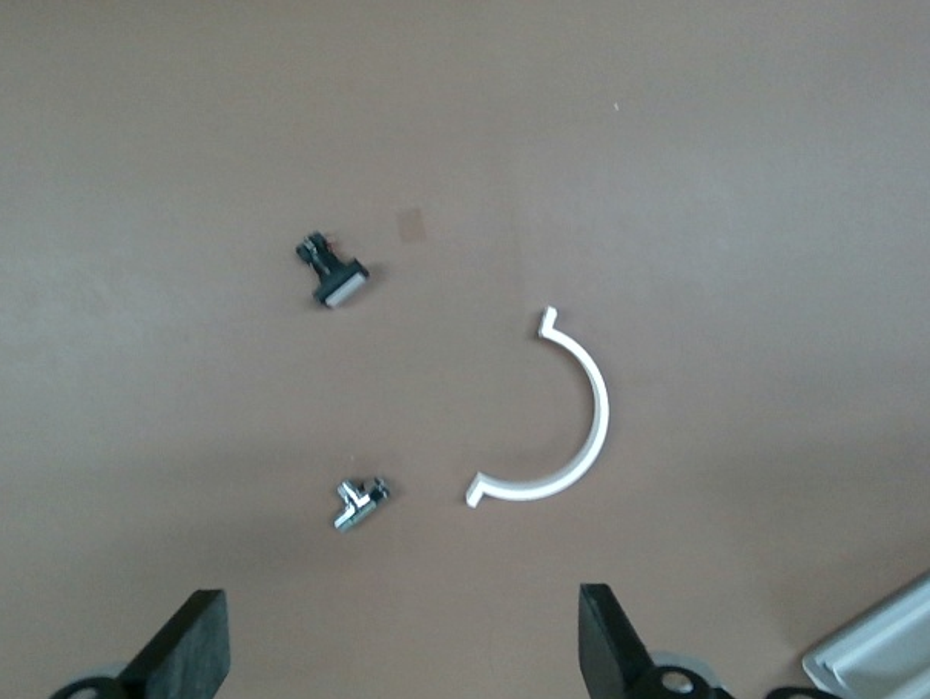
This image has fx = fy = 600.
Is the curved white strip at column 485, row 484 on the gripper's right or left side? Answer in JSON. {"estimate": "right"}
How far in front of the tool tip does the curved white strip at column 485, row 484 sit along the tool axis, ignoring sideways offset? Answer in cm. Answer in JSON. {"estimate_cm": 37.7}
